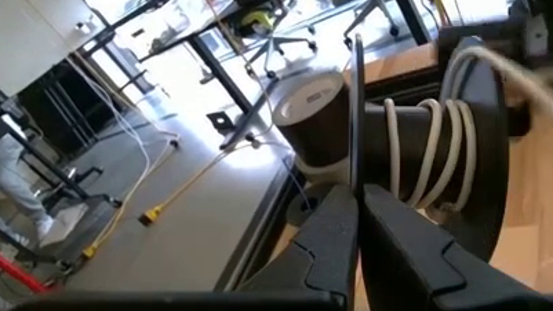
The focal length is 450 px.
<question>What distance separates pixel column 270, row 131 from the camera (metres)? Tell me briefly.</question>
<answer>It's about 2.9 meters away.</answer>
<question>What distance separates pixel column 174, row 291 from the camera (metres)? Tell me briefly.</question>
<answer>It's about 2.2 meters away.</answer>
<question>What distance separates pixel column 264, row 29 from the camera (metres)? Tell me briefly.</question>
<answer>It's about 3.6 meters away.</answer>
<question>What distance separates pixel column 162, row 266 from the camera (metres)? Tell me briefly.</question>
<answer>It's about 2.4 meters away.</answer>
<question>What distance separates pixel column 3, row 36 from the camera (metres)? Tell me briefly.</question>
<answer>It's about 3.8 meters away.</answer>
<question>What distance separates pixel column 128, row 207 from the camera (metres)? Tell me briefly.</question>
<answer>It's about 3.3 meters away.</answer>
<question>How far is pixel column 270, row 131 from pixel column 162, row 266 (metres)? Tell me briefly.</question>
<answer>Roughly 1.1 meters.</answer>
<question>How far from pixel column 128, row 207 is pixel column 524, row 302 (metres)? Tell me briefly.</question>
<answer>Best guess: 3.4 meters.</answer>
